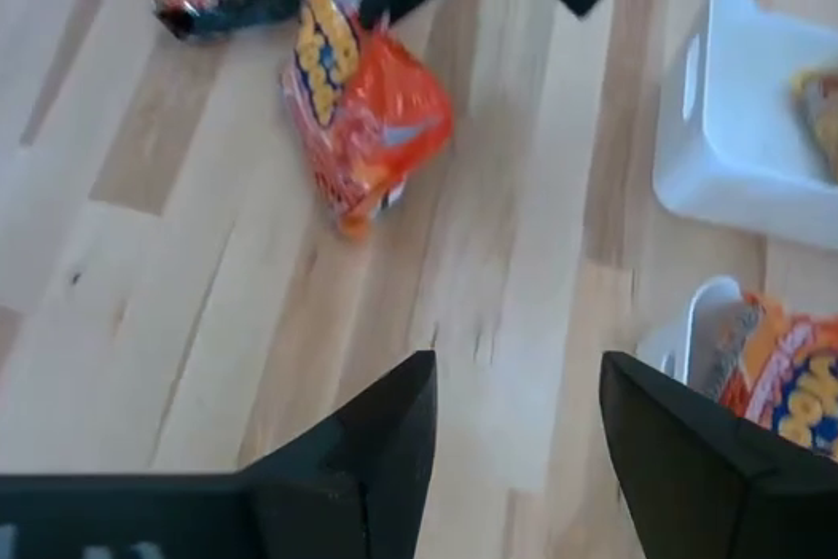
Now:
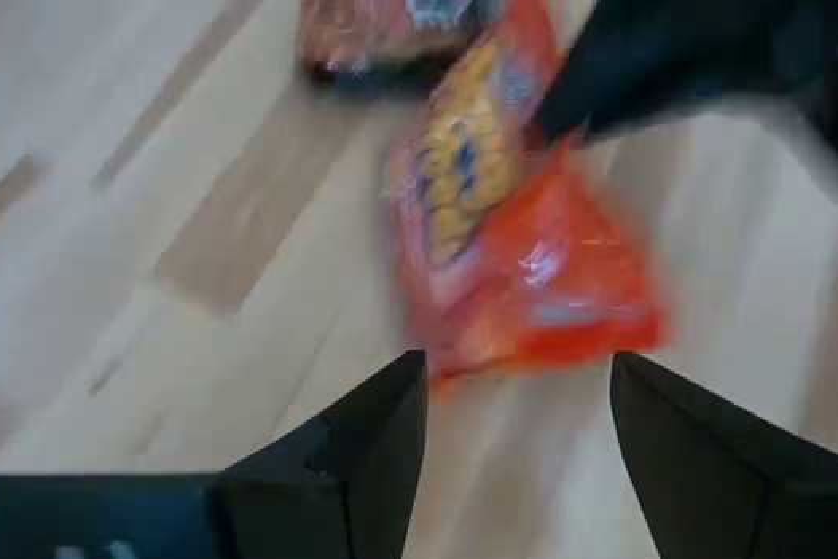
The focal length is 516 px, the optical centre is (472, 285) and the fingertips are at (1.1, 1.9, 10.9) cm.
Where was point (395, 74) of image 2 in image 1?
[238, 8]
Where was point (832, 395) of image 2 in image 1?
[610, 182]
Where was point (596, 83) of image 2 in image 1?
out of view
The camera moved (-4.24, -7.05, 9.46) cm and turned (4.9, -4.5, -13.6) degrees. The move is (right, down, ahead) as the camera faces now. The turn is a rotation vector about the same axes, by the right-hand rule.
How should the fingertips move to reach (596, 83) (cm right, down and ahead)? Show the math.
In image 1: out of view, so can't triangulate
Depth ≈ 16.6 cm
Right of the camera = (x - centre x) · depth / focal length = (596 - 472) · 16.6 / 516 = 4.0 cm
Down from the camera = (y - centre y) · depth / focal length = (83 - 285) · 16.6 / 516 = -6.5 cm
Offset = (right, down, depth) - fingertips = (4.0, -6.5, 16.6) - (1.1, 1.9, 10.9) = (2.9, -8.4, 5.7) cm
If I closed now, would that point be between the fingertips? no
